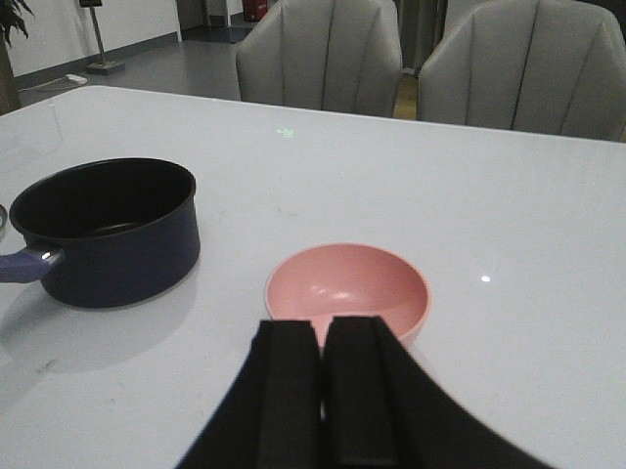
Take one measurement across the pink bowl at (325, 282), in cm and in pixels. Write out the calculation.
True size ≈ 13.1 cm
Opposite edges: (265, 295), (429, 295)
Size in pixels = 429 - 265 = 164 px
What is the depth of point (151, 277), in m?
0.458
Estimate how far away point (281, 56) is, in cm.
142.3
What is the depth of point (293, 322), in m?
0.112
